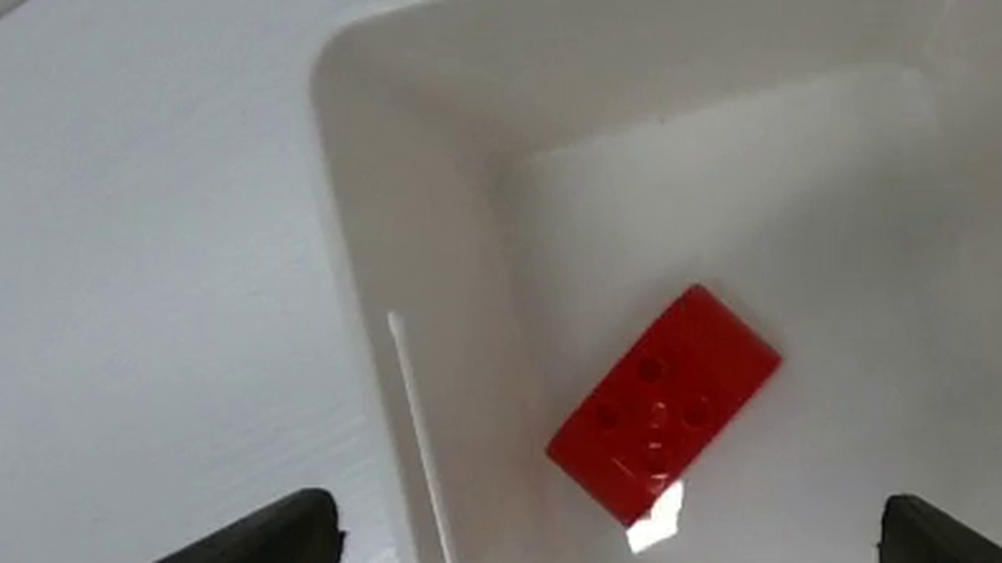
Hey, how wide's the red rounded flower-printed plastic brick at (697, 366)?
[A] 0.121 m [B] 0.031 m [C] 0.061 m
[B]
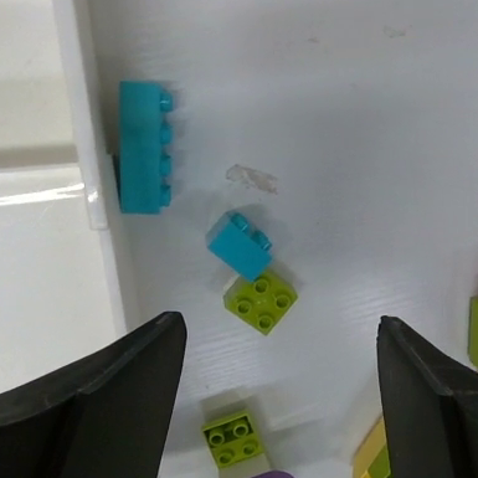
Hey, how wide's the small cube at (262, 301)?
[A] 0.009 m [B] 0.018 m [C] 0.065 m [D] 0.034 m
[D]
